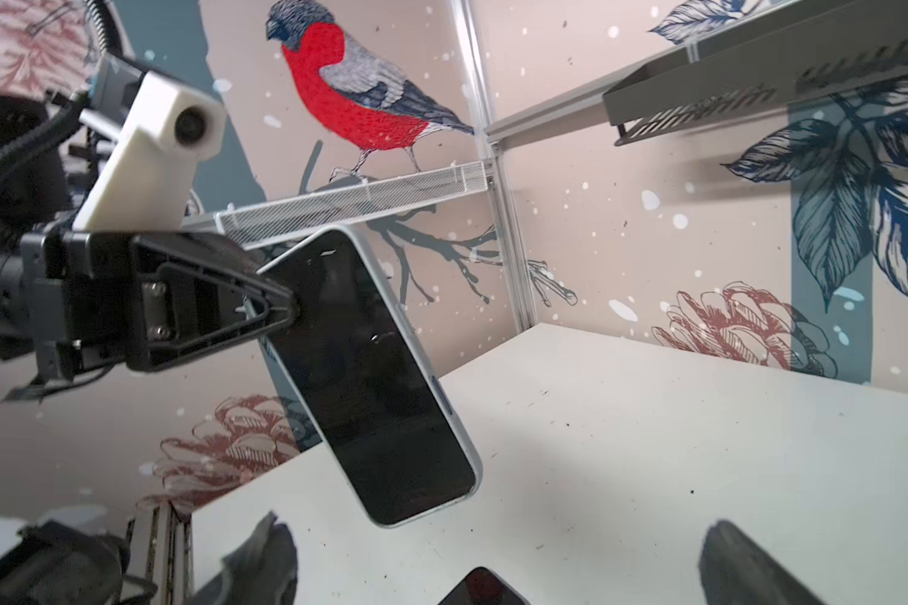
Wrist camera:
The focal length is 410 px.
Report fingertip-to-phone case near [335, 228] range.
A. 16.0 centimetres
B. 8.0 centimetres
A.
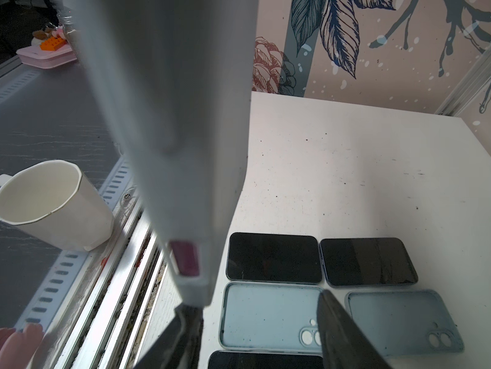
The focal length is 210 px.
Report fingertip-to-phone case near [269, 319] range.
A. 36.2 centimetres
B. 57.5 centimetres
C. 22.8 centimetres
C.
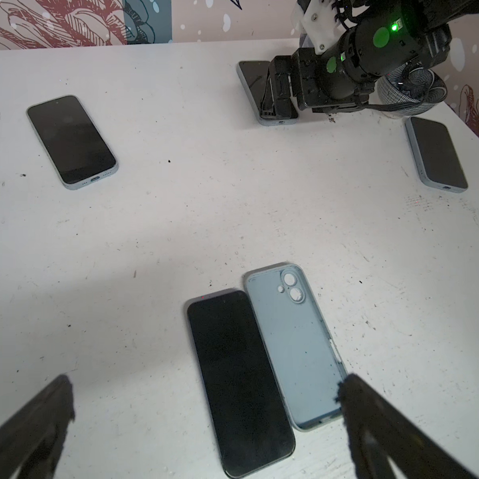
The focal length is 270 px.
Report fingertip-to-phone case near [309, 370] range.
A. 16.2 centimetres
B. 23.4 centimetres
B.
